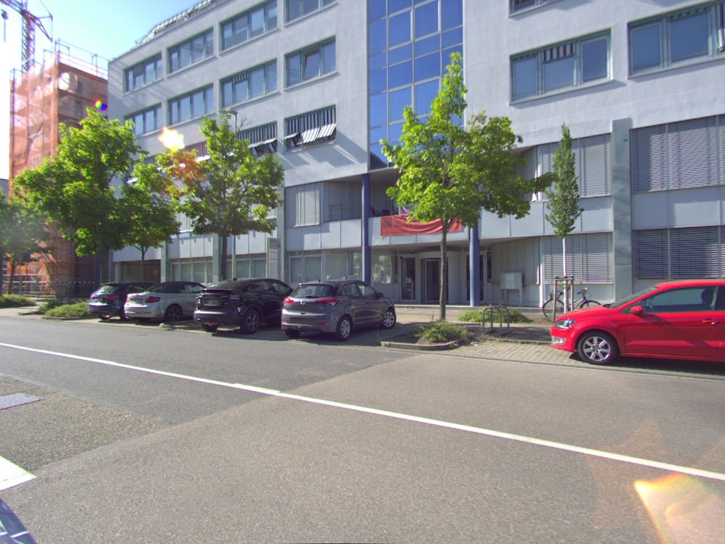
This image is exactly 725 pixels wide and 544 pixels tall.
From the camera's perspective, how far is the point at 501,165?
10461mm

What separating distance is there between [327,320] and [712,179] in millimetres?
13692

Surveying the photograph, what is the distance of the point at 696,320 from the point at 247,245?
2272 centimetres

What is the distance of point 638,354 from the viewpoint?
773 cm

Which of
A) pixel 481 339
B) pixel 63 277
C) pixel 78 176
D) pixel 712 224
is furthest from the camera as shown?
pixel 63 277

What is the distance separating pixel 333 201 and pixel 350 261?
322cm

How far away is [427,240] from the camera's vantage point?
20435 mm

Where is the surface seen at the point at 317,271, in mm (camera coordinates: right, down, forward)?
(-2436, -38, 24326)

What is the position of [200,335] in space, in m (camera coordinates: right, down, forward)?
(-4.65, 1.76, 12.75)

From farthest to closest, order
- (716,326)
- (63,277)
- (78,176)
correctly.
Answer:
(63,277) > (78,176) > (716,326)

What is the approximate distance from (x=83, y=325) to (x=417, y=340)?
12.3 meters

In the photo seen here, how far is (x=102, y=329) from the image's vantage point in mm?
13994

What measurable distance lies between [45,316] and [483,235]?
1844 cm

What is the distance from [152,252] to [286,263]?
12.6m

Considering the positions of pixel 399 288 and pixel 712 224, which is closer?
pixel 712 224

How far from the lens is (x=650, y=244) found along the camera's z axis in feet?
53.4

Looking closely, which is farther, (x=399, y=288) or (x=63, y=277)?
(x=63, y=277)

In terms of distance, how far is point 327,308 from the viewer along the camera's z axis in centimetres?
1068

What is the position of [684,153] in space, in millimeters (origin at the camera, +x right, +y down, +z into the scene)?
(10780, -3852, 15691)

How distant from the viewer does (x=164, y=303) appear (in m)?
14.9

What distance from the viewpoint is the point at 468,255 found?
22497 millimetres

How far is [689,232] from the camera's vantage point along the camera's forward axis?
15.7 m

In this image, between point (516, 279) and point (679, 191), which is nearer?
point (679, 191)
